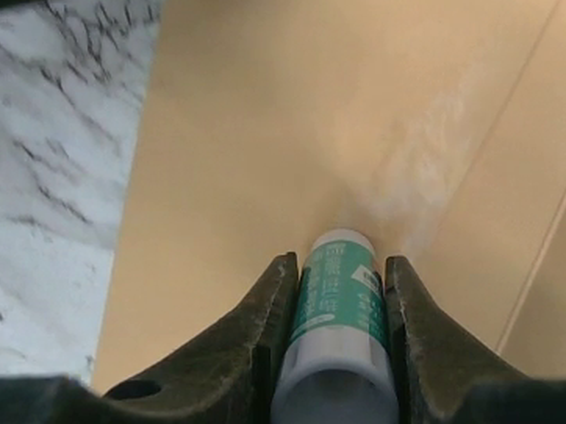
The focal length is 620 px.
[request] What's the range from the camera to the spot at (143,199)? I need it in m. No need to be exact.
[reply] 0.17 m
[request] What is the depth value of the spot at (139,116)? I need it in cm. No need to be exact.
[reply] 17 cm
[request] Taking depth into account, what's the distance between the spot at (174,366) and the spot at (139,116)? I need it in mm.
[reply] 94 mm
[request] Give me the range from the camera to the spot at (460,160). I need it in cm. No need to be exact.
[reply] 15 cm
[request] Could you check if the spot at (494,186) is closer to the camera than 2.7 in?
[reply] no
